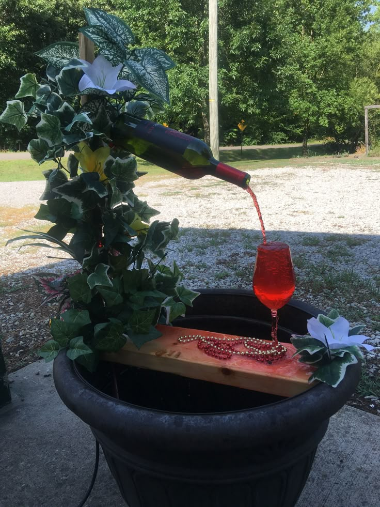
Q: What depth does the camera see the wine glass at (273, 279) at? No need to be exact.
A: 127 cm
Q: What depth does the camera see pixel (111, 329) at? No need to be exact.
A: 129 cm
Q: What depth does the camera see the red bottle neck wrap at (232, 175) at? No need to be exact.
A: 125 cm
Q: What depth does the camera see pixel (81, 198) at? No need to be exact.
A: 127 cm
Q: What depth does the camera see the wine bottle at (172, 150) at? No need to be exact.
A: 124 cm
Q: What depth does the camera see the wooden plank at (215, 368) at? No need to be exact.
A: 123 cm
